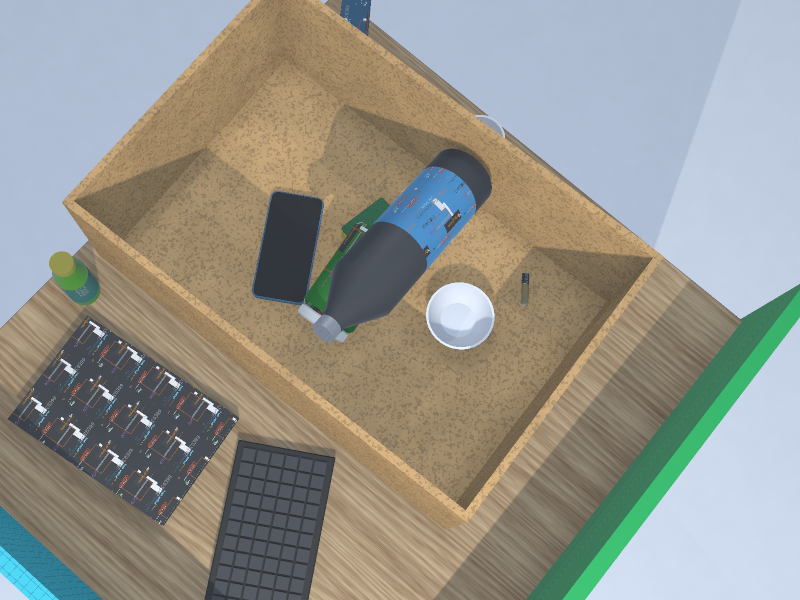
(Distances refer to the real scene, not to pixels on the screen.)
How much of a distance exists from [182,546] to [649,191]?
1565 mm

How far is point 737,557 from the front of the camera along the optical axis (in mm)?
2325

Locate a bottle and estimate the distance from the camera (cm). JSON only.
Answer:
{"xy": [74, 278], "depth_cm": 133.2}

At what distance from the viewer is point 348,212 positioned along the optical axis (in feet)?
4.890

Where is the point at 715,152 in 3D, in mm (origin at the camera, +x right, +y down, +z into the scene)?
(766, -358, 2562)

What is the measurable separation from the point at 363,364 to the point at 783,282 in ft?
4.685

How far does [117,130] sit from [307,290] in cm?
120.8

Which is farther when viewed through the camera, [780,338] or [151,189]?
[151,189]

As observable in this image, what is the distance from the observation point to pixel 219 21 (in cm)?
255.2

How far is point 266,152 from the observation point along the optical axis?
150.4 cm

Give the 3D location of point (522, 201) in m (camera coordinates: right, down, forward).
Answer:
(0.162, -0.130, 1.395)

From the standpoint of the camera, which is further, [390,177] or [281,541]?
[390,177]

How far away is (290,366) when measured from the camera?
1430 millimetres

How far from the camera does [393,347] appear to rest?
56.98 inches

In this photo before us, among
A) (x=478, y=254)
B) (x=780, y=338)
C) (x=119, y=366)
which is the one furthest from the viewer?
(x=478, y=254)

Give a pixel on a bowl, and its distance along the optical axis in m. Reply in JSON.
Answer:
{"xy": [460, 315], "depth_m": 1.461}

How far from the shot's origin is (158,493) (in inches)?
53.66

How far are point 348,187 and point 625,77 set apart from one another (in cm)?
132.0

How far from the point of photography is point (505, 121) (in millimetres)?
2542
